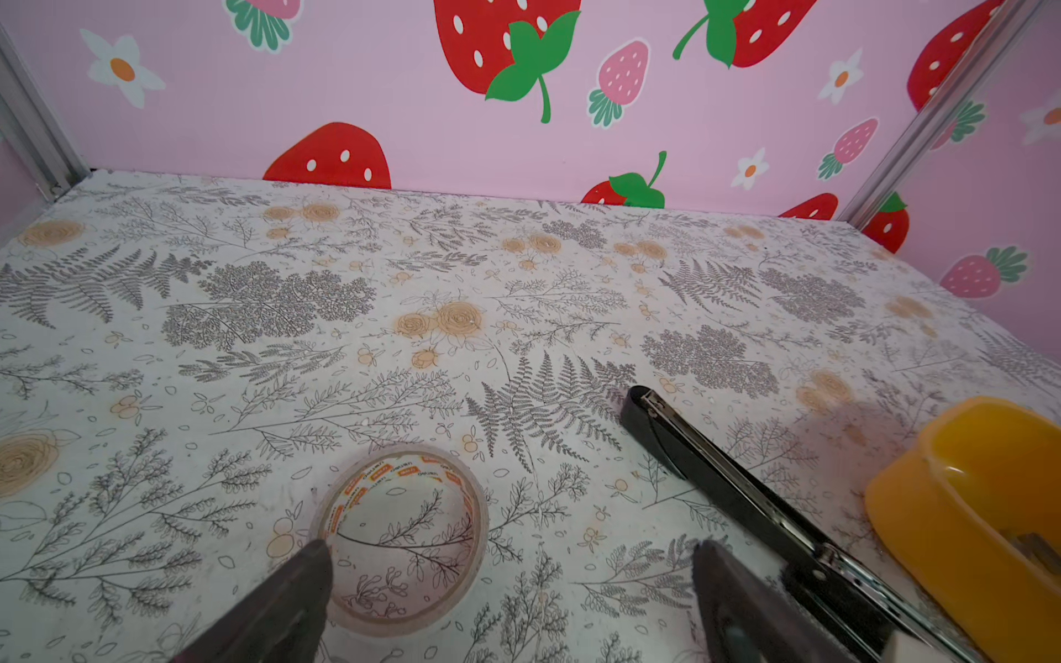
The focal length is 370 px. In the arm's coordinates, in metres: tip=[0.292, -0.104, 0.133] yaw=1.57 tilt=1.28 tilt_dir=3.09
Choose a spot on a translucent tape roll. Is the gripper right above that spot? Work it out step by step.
Translucent tape roll: at (399, 523)
Where the gripper would land: (474, 661)
Gap right in the image ≈ -0.048 m
Gap up in the image ≈ 0.060 m
Image right, in the arm's axes = (cos(yaw), sin(yaw)) = (cos(1.57), sin(1.57)) = (0.001, 1.000)
Image up, in the arm's axes = (-sin(yaw), cos(yaw)) = (-1.000, 0.001)
Move = gap right × image right + gap up × image up = -0.048 × (0.001, 1.000) + 0.060 × (-1.000, 0.001) = (-0.060, -0.048) m
Goal = tip + move = (0.292, -0.104) + (-0.060, -0.048) = (0.232, -0.152) m
Distance to move = √((-0.060)² + (-0.048)²) = 0.077 m
Lined up (within 0.02 m)? 0.077 ≥ 0.02, so no
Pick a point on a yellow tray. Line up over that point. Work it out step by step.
Yellow tray: at (948, 542)
Where the gripper would land: (474, 661)
Gap right in the image ≈ 0.274 m
Gap up in the image ≈ 0.048 m
Image right, in the arm's axes = (cos(yaw), sin(yaw)) = (cos(1.57), sin(1.57)) = (0.001, 1.000)
Image up, in the arm's axes = (-sin(yaw), cos(yaw)) = (-1.000, 0.001)
Move = gap right × image right + gap up × image up = 0.274 × (0.001, 1.000) + 0.048 × (-1.000, 0.001) = (-0.048, 0.274) m
Goal = tip + move = (0.292, -0.104) + (-0.048, 0.274) = (0.244, 0.170) m
Distance to move = √((-0.048)² + 0.274²) = 0.278 m
Lined up to begin with (within 0.02 m)? 0.278 ≥ 0.02, so no
